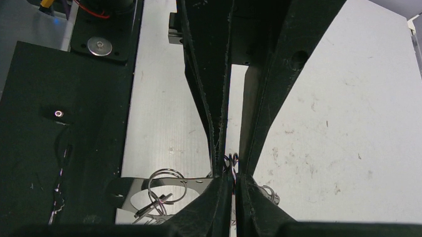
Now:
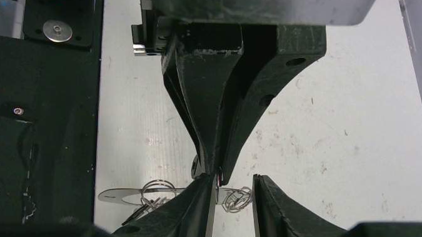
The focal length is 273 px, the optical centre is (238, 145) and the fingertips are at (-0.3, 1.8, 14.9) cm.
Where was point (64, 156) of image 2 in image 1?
[93, 158]
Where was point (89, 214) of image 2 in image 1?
[111, 214]
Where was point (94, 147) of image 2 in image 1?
[122, 152]
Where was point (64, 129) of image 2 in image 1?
[97, 133]
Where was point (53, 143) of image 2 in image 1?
[85, 145]
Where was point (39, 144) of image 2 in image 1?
[73, 144]
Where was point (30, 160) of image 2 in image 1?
[64, 159]
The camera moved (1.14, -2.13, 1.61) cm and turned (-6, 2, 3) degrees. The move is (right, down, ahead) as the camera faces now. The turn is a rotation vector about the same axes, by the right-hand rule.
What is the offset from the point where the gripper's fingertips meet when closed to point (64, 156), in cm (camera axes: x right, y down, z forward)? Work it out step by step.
Same point in image 1: (93, 158)
Lens distortion: small
With the camera's turn undone = (93, 158) rotated by (6, -2, -3) degrees = (81, 137)
Parallax in y = 137 − 156 = -19 px
Pixels from centre = 137 − 145 = -8 px
Depth = (focal length × move down − pixels from centre × move ahead) ÷ parallax = (273 × (-2.13) − (-8) × 1.61) ÷ (-19) = (-581.49 − (-12.88)) ÷ (-19) = -568.61 ÷ (-19) = 29.9 cm
Right of the camera ≈ -19.4 cm
Down from the camera ≈ 1.3 cm
From the fingertips = (right, down, depth) − fingertips = (-19.4, 1.3, 29.9) − (-0.3, 1.8, 14.9) = (-19.1, -0.5, 15.0) cm
If I closed now, would that point be between the fingertips? no
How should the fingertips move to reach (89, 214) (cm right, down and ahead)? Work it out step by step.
Same point in image 1: (111, 214)
Lens distortion: small
With the camera's turn undone = (111, 214) rotated by (6, -2, -3) degrees = (105, 192)
Parallax in y = 192 − 214 = -22 px
Pixels from centre = 192 − 145 = 47 px
Depth = (focal length × move down − pixels from centre × move ahead) ÷ parallax = (273 × (-2.13) − 47 × 1.61) ÷ (-22) = (-581.49 − 75.67) ÷ (-22) = -657.16 ÷ (-22) = 29.9 cm
Right of the camera ≈ -16.5 cm
Down from the camera ≈ 7.6 cm
From the fingertips = (right, down, depth) − fingertips = (-16.5, 7.6, 29.9) − (-0.3, 1.8, 14.9) = (-16.2, 5.8, 15.0) cm
If I closed now, would that point be between the fingertips? no
